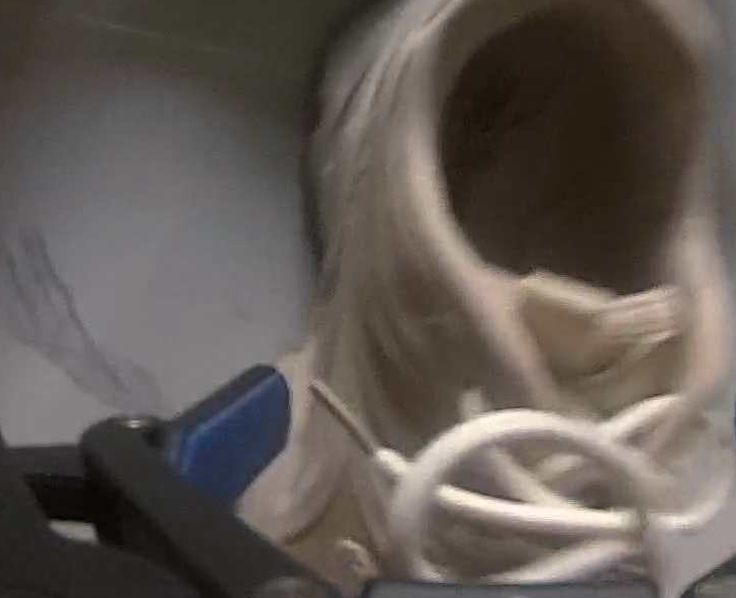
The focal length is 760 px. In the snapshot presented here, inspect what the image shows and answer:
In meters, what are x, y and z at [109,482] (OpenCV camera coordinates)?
(-0.032, 0.023, 0.086)

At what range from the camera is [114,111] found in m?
0.20

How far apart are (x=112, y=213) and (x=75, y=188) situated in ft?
0.04

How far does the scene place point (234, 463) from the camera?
12.1 centimetres

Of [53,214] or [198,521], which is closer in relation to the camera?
[198,521]

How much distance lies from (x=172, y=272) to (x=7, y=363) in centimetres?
5.4

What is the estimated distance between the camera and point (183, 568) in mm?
73

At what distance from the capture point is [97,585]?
6.6 cm

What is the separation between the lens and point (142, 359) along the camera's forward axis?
0.20m

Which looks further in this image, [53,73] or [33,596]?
[53,73]

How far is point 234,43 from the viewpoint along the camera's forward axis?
209mm

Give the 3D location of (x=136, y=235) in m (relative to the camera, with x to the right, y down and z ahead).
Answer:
(-0.064, -0.016, 0.200)

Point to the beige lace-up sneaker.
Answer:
(525,219)

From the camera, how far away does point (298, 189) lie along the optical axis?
212 mm

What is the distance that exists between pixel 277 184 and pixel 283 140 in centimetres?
1.3

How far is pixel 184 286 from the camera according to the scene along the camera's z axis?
20.3cm

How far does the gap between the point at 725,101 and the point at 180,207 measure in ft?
0.66
